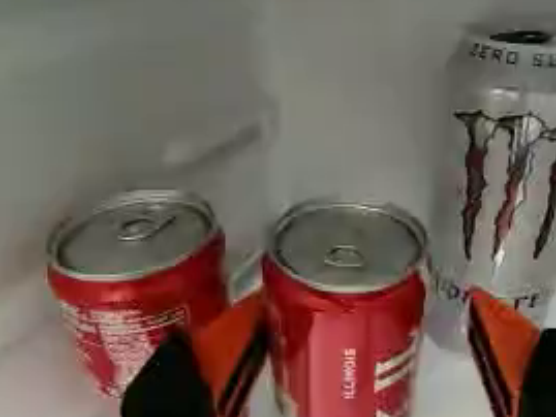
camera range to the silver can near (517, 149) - 18 cm
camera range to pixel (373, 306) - 14 cm
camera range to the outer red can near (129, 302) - 16 cm
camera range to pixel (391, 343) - 15 cm
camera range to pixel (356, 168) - 29 cm
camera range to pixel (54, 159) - 19 cm
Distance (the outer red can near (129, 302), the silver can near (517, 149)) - 15 cm
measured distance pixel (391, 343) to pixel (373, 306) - 2 cm
